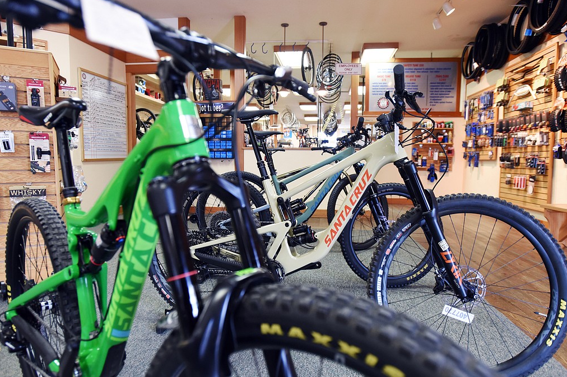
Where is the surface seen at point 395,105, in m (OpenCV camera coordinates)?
(0.49, -0.36, 1.42)

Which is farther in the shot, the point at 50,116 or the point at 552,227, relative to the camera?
the point at 552,227

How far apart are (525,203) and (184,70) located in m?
4.88

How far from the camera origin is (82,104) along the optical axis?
943 mm

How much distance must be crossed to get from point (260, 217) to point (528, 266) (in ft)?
6.61

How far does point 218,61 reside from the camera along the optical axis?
554mm

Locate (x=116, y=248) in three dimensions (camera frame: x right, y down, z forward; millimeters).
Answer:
(-398, 145, 777)

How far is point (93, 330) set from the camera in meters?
0.79

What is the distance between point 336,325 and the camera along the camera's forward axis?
387 millimetres

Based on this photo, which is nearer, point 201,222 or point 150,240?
point 150,240

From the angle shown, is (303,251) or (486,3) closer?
(303,251)

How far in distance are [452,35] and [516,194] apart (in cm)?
263

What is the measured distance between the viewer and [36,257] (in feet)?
5.44

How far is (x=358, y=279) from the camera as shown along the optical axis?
7.28 feet

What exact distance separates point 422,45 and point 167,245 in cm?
609

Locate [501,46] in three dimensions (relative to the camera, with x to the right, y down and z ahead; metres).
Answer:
(3.03, -1.97, 4.50)

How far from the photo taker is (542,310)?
1735 mm

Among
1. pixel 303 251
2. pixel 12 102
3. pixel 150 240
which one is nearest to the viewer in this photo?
pixel 150 240

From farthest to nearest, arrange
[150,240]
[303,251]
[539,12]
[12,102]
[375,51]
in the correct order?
[375,51] > [539,12] > [303,251] > [12,102] > [150,240]

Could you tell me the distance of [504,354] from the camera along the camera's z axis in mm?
1332

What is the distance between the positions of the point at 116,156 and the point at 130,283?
173 inches

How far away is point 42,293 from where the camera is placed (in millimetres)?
896

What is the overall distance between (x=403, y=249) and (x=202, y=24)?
4.33 m
